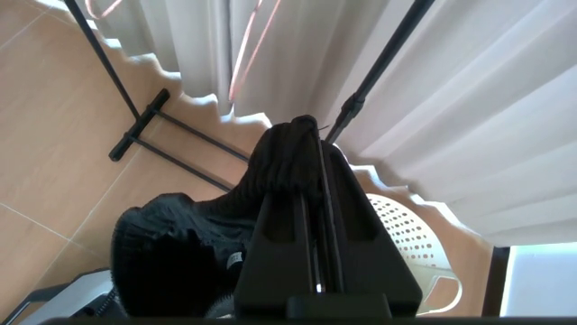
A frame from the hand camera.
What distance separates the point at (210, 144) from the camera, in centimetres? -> 136.4 centimetres
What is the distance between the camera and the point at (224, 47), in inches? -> 37.6 inches
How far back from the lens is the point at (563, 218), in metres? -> 0.983 metres
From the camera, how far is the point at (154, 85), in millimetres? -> 1421 millimetres
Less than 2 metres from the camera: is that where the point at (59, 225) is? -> yes
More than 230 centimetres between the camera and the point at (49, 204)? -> no
